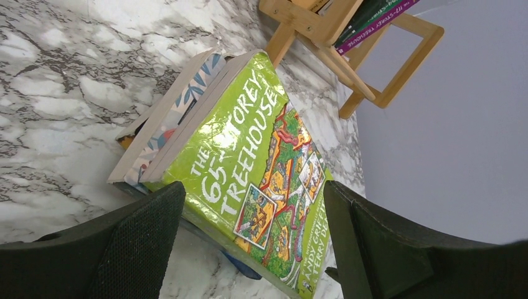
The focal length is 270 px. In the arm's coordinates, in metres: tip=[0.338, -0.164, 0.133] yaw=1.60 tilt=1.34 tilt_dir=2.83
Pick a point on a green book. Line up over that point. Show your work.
Green book: pixel (241, 155)
Where the gripper would land: (206, 192)
Gap right in the image: about 0.027 m
Gap up in the image: about 0.030 m
Image right, in the arm's axes = (cos(yaw), sin(yaw)) = (cos(1.60), sin(1.60)) = (-0.029, 1.000)
Image up, in the arm's axes = (-sin(yaw), cos(yaw)) = (-1.000, -0.029)
Move = gap right * image right + gap up * image up = 0.027 * (-0.029, 1.000) + 0.030 * (-1.000, -0.029) = (-0.031, 0.026) m
Target = tip + move = (0.338, -0.164) + (-0.031, 0.026) = (0.307, -0.138) m
Length of the move = sqrt((-0.031)^2 + 0.026^2) = 0.040 m
Lined up before moving (within 0.02 m)? 0.040 >= 0.02, so no
